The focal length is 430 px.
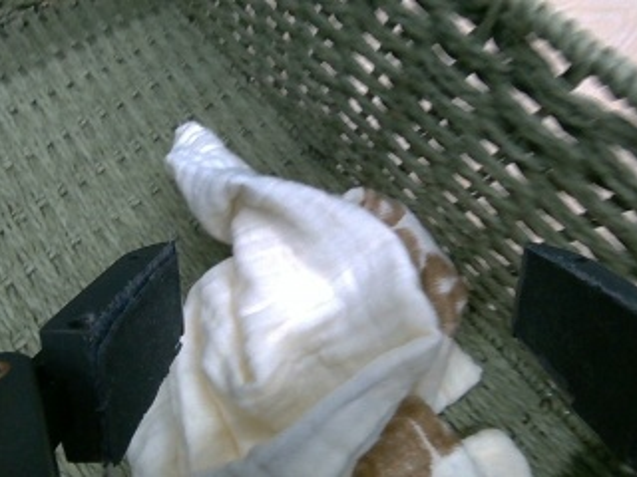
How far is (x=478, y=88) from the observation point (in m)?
0.115

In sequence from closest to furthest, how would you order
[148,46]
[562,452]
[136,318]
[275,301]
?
[136,318], [275,301], [562,452], [148,46]

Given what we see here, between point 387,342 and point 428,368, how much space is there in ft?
0.056

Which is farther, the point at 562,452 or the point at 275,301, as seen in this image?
the point at 562,452

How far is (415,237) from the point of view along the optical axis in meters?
0.159

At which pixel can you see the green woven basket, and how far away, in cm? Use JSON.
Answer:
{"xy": [10, 150], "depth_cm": 20.5}

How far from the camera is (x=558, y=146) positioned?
107 mm

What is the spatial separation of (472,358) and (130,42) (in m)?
0.235

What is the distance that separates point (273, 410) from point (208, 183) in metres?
0.087

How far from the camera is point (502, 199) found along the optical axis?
13.2cm

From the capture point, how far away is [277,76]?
197 millimetres

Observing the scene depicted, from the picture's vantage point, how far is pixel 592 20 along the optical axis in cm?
27.3

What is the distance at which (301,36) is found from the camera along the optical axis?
0.166 m

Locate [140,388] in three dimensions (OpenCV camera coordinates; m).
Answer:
(-0.032, 0.027, 0.076)

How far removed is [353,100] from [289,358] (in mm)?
96

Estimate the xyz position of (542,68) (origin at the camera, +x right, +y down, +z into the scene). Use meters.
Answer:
(0.051, -0.039, 0.099)

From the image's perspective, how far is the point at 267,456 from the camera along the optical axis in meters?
0.117

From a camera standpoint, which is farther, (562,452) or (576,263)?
(562,452)
